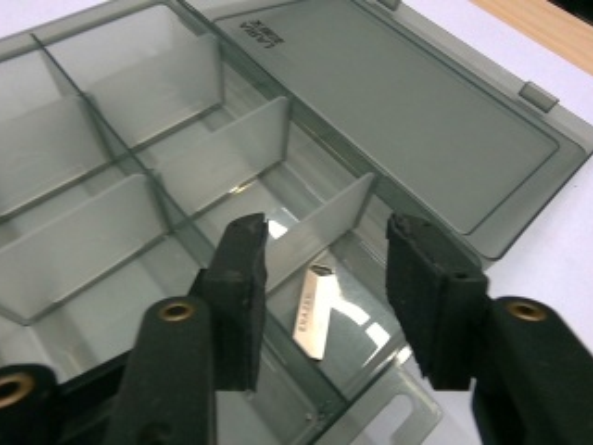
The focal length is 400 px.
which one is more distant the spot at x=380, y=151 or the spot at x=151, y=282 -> the spot at x=380, y=151
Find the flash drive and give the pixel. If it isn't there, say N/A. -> x=314, y=312
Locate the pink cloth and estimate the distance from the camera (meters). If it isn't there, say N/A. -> N/A
